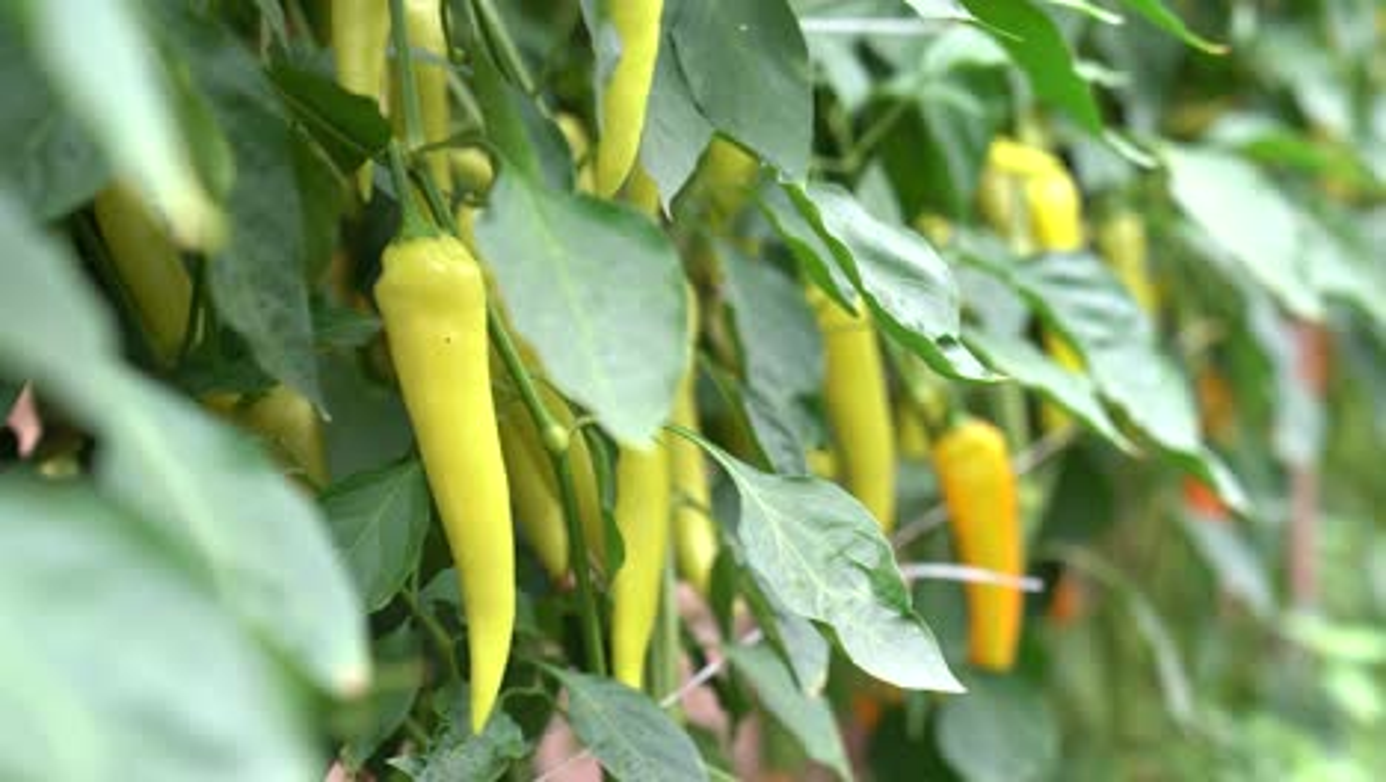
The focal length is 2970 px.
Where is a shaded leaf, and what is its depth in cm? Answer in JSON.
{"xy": [590, 300], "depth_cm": 79.4}
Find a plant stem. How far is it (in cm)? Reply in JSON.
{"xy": [564, 487], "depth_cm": 96.4}
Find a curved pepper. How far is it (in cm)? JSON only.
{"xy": [454, 433], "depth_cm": 89.3}
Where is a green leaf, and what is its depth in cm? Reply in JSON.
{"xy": [235, 525], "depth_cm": 64.5}
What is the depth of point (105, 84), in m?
0.59
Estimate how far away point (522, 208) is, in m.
0.83
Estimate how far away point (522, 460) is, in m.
1.01
